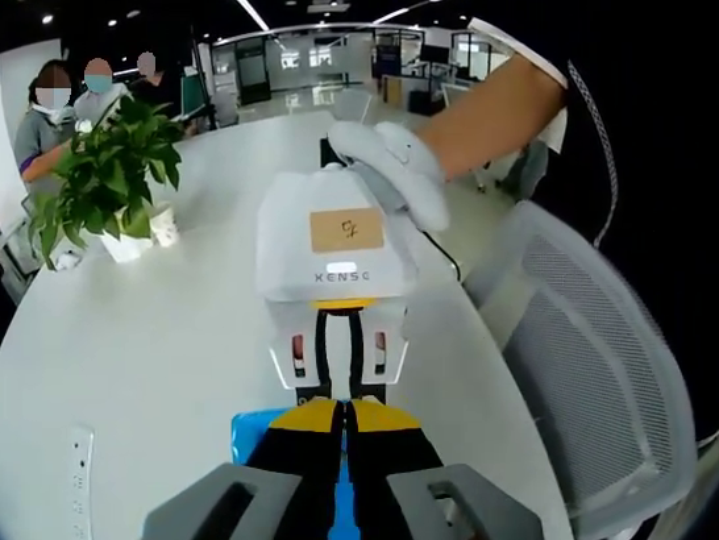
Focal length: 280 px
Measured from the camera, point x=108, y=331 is 32.5 cm away.
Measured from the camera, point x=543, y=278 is 30.9 cm away.
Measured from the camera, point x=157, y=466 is 19.3 cm away.
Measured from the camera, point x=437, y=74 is 379.2 cm away.
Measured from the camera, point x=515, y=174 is 205.0 cm away.
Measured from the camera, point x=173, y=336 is 33.1 cm away.
